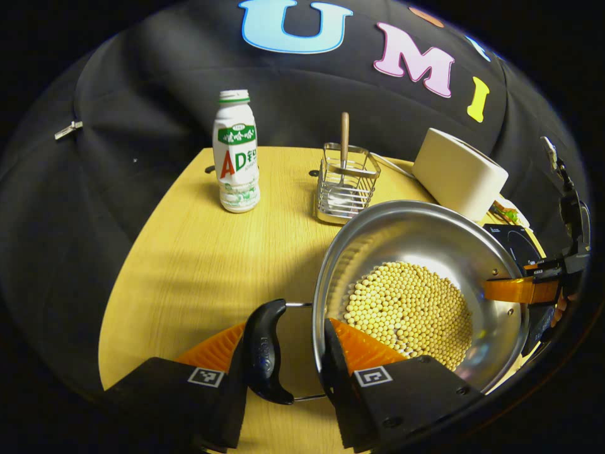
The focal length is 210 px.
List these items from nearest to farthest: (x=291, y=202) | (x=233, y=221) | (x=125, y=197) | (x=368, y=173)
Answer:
(x=368, y=173)
(x=233, y=221)
(x=291, y=202)
(x=125, y=197)

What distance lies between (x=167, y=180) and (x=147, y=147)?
0.149 meters

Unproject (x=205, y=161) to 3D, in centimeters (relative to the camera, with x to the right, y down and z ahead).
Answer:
(-21.9, -17.1, 40.8)

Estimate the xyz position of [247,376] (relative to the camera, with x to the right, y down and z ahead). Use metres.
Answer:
(-0.024, 0.078, 0.066)

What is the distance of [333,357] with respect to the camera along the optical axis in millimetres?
81

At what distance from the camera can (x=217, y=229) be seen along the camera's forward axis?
26.0 cm

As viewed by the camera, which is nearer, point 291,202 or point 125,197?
point 291,202

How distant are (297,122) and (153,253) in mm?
541

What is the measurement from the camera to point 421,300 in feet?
0.629

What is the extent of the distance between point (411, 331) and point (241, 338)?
0.169 metres

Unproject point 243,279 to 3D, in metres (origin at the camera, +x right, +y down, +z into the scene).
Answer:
(-0.064, 0.065, 0.211)

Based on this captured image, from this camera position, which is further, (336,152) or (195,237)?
(336,152)

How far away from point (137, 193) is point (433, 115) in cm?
107.9

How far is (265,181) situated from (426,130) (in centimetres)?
67.1

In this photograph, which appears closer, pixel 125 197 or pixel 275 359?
pixel 275 359

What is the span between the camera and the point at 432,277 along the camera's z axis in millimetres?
217

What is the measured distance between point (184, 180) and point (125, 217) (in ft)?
1.120

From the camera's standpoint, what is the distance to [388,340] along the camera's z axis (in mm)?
155

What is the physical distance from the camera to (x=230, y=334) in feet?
0.334

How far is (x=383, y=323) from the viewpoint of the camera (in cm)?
16.9

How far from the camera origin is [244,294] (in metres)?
0.197

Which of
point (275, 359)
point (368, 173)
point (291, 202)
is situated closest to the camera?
point (275, 359)

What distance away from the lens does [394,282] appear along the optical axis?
8.20 inches
